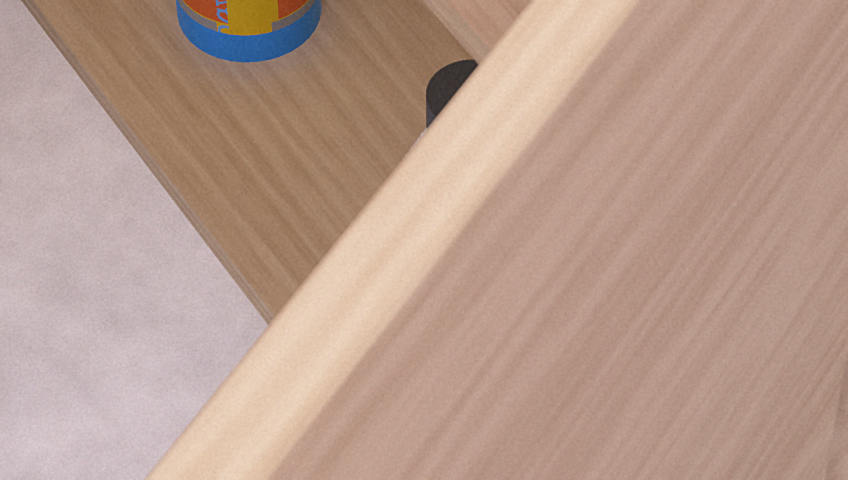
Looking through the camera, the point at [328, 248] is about 1091 millimetres away.
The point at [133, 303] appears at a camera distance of 1089 millimetres.
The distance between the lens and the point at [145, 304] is 1089 millimetres.
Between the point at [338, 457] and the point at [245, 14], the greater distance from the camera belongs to the point at [245, 14].
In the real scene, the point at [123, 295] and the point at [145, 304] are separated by 9 millimetres, point to point.
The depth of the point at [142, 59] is 1150 millimetres.
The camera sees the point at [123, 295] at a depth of 1092 millimetres.
